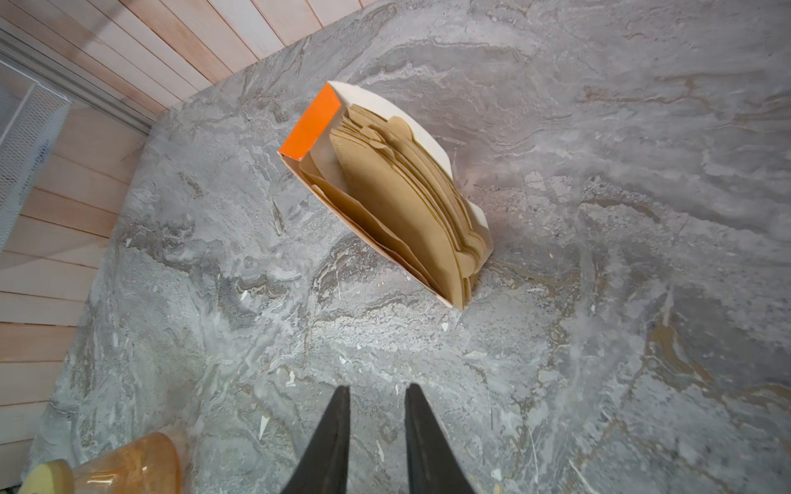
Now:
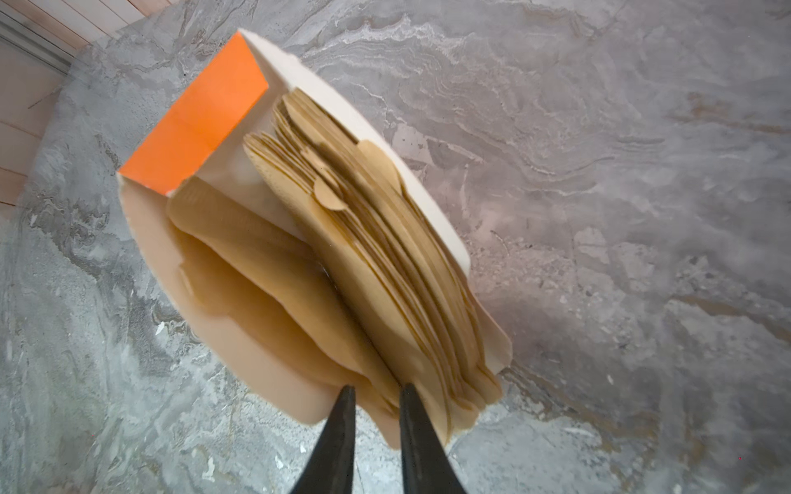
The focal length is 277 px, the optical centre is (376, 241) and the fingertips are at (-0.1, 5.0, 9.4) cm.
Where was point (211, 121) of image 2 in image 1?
[316, 125]
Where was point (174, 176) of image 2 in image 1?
[301, 151]
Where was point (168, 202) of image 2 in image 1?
[300, 163]
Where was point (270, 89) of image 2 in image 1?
[340, 107]
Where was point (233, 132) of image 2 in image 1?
[325, 130]
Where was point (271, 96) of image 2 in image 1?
[340, 110]
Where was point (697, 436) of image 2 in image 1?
[601, 275]
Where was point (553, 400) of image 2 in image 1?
[518, 275]
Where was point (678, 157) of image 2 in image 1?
[580, 123]
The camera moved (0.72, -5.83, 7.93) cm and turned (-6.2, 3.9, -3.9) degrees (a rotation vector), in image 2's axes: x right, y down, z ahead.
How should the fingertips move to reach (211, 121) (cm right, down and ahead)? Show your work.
Same point in image 1: (316, 125)
Lens distortion: small
Without the rotation = (316, 125) rotated by (6.2, -3.9, 3.9) degrees = (302, 81)
Parallax in x = 302 - 211 = 91 px
Pixels from centre = 302 - 376 = -74 px
Depth = (focal length · move right - pixels from centre · move ahead) / parallax = (277 · 0.72 - (-74) · 7.93) / 91 = (199.44 - (-586.82)) / 91 = 786.26 / 91 = 8.6 cm
Right of the camera ≈ -5.1 cm
Down from the camera ≈ -3.5 cm
From the fingertips = (right, down, depth) - fingertips = (-5.1, -3.5, 8.6) - (-0.1, 5.0, 9.4) = (-5.0, -8.5, -0.8) cm
Between the fingers? no
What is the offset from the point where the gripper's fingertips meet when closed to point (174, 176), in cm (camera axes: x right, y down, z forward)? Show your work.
Same point in image 1: (301, 151)
Lens distortion: small
Without the rotation = (301, 151) rotated by (6.2, -3.9, 3.9) degrees = (284, 108)
Parallax in x = 284 - 174 = 110 px
Pixels from centre = 284 - 376 = -92 px
Depth = (focal length · move right - pixels from centre · move ahead) / parallax = (277 · 0.72 - (-92) · 7.93) / 110 = (199.44 - (-729.56)) / 110 = 929 / 110 = 8.4 cm
Right of the camera = (x - centre x) · depth / focal length = (174 - 376) · 8.4 / 277 = -6.1 cm
Down from the camera = (y - centre y) · depth / focal length = (176 - 241) · 8.4 / 277 = -2.0 cm
From the fingertips = (right, down, depth) - fingertips = (-6.1, -2.0, 8.4) - (-0.1, 5.0, 9.4) = (-6.0, -7.0, -1.0) cm
Between the fingers? no
